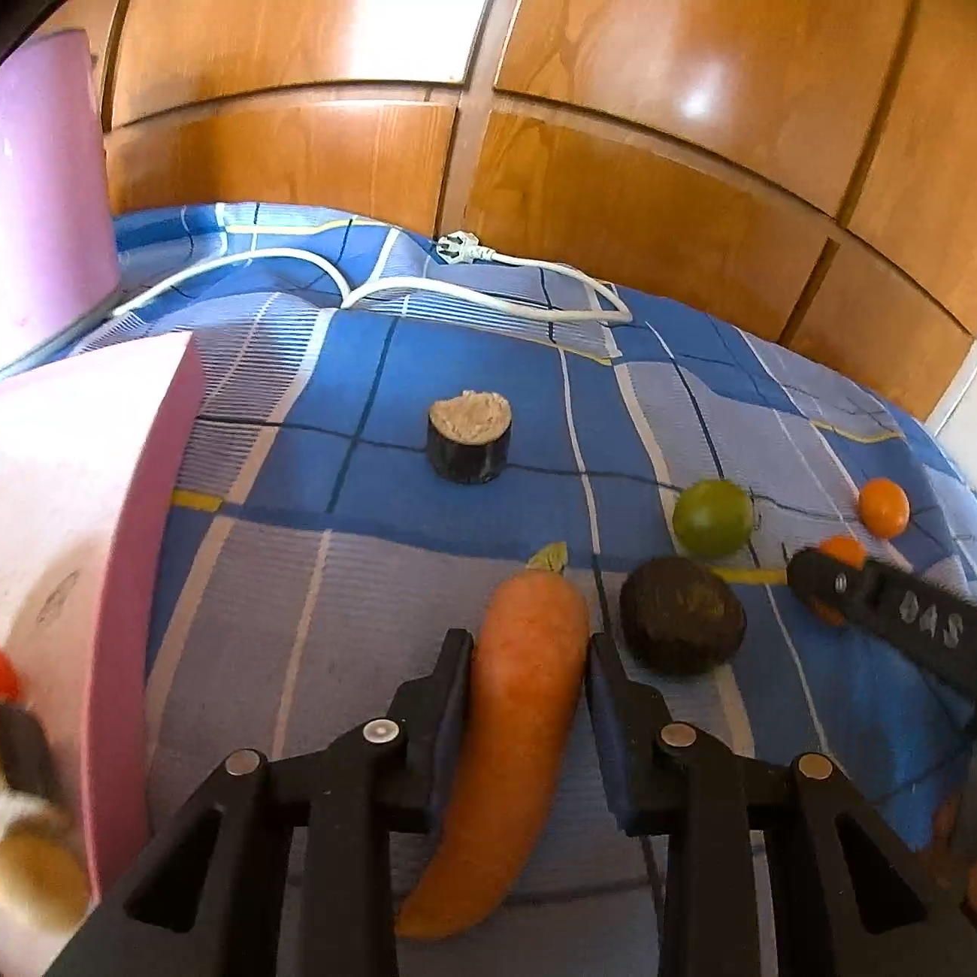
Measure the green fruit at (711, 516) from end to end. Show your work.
Actual span ≈ 3.0 cm
Endpoints: (708, 480), (716, 557)
Apparent span = √((716 − 708)² + (557 − 480)²) = 77 px
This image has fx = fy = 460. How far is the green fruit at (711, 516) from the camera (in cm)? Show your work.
Depth = focal length × actual span / apparent span = 460 × 3.0 / 77 = 17.9 cm
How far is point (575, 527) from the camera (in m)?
0.174
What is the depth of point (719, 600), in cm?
13.8
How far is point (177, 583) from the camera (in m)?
0.112
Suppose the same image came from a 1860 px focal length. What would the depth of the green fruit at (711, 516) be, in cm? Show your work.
Depth = focal length × actual span / apparent span = 1860 × 3.0 / 77 = 72.5 cm
